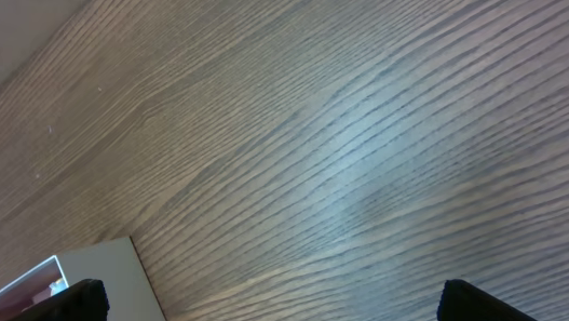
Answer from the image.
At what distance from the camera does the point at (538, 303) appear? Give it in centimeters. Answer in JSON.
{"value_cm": 26.1}
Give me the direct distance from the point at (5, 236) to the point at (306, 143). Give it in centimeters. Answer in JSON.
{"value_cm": 43.7}
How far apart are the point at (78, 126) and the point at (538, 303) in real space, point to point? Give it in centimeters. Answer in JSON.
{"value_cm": 48.4}
